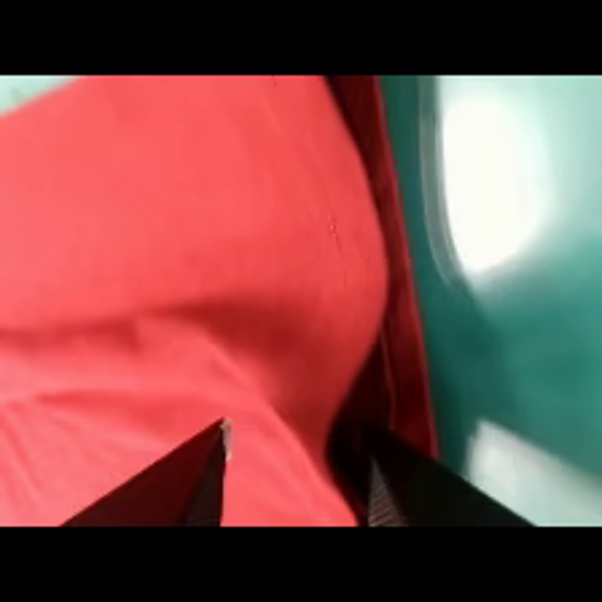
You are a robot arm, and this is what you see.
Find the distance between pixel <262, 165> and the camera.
The camera is 16.9 cm from pixel <262, 165>.

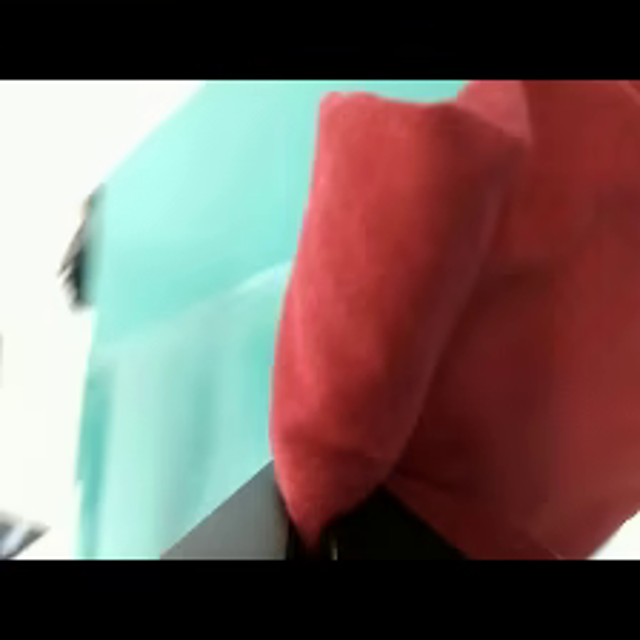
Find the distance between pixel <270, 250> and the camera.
The camera is 71.2 cm from pixel <270, 250>.

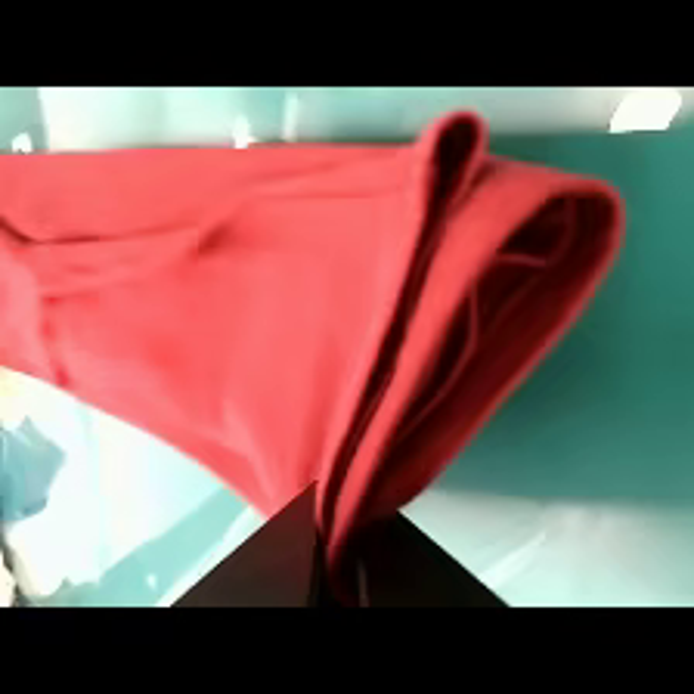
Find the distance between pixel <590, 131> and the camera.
The camera is 23.7 cm from pixel <590, 131>.

